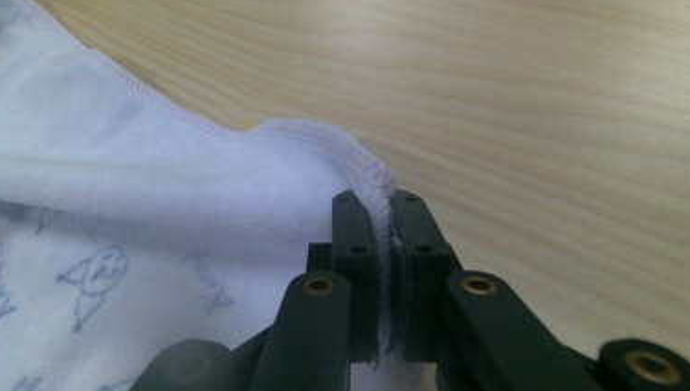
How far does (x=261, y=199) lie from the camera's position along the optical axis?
12.6 centimetres

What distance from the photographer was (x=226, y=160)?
0.500 ft

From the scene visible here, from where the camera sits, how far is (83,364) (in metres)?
0.11

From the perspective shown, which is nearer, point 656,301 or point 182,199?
point 656,301

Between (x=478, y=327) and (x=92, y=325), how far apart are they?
4.58 inches

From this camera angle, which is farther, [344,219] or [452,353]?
[344,219]

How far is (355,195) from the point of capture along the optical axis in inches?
4.32

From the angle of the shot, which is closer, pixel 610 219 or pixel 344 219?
pixel 344 219

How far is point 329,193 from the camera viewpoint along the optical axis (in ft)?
0.41

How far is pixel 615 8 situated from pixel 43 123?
0.26 metres

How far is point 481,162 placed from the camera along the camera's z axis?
0.14 meters

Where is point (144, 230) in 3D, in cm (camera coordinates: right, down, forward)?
(-7.1, 1.2, 14.0)

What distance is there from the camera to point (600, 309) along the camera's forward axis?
0.11m

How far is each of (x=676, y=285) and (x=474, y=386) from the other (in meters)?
0.08

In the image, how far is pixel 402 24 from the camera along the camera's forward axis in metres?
0.19

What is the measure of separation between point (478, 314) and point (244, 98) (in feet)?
0.48

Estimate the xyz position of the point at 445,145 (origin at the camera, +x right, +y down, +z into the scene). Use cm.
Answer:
(3.6, -1.8, 14.7)
